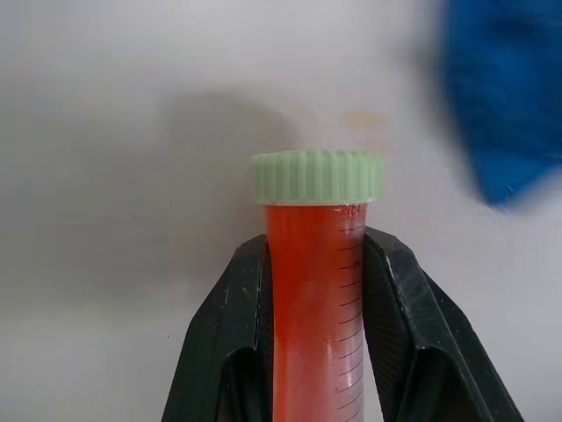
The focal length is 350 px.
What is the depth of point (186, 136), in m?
0.101
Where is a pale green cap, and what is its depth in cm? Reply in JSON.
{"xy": [297, 176], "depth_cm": 8.1}
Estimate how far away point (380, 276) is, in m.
0.076
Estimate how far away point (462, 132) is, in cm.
12.6
